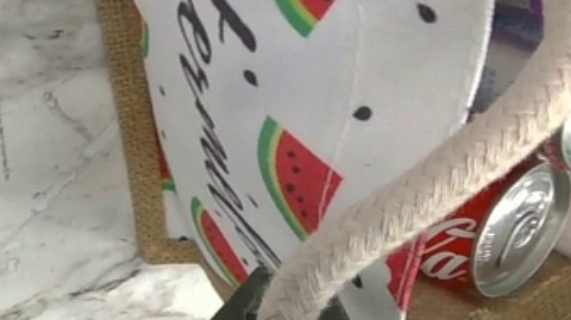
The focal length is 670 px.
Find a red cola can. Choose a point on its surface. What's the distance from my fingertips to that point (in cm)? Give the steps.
Where the fingertips would meet: at (285, 279), depth: about 14.9 cm
Red cola can: at (493, 242), depth: about 22.6 cm
Forward = object depth - fingertip depth = 22.6 - 14.9 = 7.7 cm
Right of the fingertips: about 6.7 cm
Down from the fingertips: about -0.3 cm
Total distance = sqrt(forward^2 + right^2 + down^2) = sqrt(7.7^2 + 6.7^2 + (-0.3)^2) = 10.2 cm
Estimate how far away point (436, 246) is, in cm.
22.7
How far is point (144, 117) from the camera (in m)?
0.25
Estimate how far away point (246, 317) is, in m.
0.11
